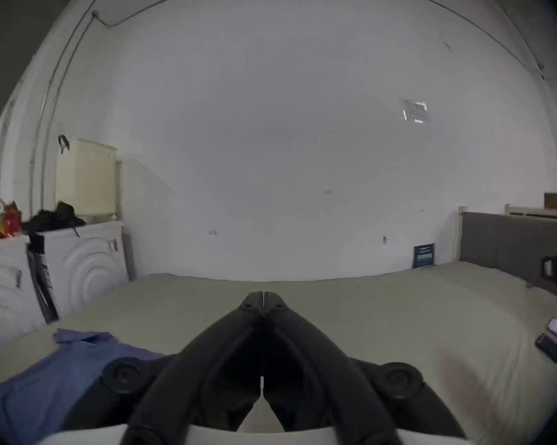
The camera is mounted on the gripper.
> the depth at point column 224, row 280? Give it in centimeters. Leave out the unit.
104.9
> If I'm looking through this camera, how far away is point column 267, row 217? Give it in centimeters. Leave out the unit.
104.4
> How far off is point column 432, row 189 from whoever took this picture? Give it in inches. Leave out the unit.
39.0
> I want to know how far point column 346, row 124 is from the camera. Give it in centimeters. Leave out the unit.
97.5
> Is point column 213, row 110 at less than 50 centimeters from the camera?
Nope
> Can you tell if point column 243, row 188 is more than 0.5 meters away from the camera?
Yep
